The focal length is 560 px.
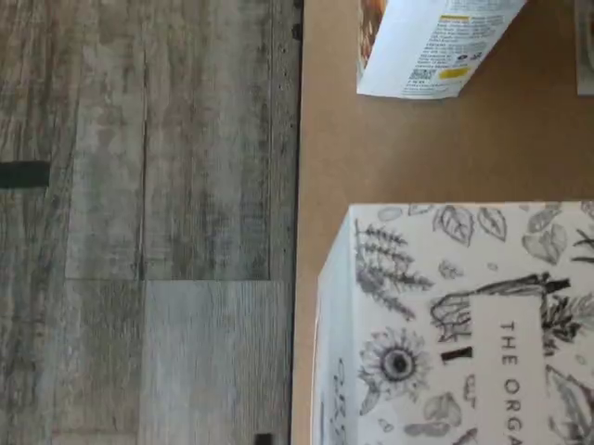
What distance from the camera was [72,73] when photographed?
39.7 cm

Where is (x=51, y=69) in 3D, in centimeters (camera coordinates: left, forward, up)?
(17.8, 39.7, 11.4)

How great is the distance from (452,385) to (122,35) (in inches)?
14.60

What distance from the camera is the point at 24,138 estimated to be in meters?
0.388

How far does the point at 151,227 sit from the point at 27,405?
5.37 inches

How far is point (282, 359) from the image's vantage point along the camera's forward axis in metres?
0.369

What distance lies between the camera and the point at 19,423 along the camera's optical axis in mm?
356

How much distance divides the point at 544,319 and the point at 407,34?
16.9cm

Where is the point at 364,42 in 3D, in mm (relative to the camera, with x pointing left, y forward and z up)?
(-30, 285, 97)

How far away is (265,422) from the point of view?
0.361 m

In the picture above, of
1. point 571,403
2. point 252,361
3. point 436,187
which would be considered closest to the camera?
point 571,403

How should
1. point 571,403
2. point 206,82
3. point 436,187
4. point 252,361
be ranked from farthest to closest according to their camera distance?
point 206,82
point 252,361
point 436,187
point 571,403

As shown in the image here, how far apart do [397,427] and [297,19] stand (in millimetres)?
353

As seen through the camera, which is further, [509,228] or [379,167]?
[379,167]

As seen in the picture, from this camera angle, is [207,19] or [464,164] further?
[207,19]

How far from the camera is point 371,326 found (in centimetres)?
12.1

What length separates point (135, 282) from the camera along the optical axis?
37.3 cm

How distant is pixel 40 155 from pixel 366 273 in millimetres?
333

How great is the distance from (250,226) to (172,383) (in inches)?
4.49

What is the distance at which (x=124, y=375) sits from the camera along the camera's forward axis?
0.363 m

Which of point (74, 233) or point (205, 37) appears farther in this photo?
point (205, 37)

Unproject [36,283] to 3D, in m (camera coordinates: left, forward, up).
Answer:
(0.177, 0.371, -0.033)

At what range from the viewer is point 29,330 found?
0.366 meters
